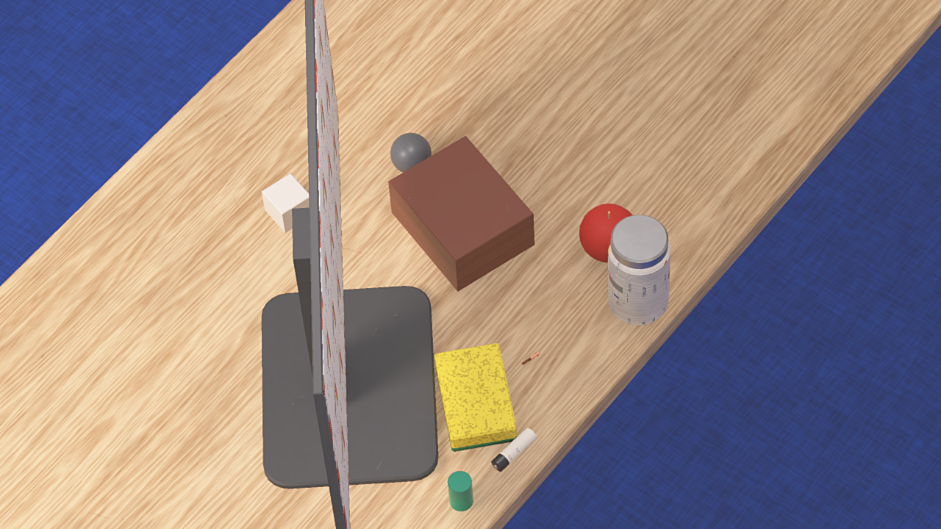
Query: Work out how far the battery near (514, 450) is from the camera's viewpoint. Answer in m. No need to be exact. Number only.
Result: 2.8
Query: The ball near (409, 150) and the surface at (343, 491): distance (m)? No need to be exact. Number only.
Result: 0.5
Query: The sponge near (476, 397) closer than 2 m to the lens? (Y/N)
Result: N
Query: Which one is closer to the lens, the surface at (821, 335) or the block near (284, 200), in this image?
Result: block near (284, 200)
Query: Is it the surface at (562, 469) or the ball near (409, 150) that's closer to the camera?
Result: ball near (409, 150)
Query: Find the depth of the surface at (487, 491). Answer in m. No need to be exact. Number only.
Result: 2.8
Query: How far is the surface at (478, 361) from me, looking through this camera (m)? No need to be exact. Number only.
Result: 2.8
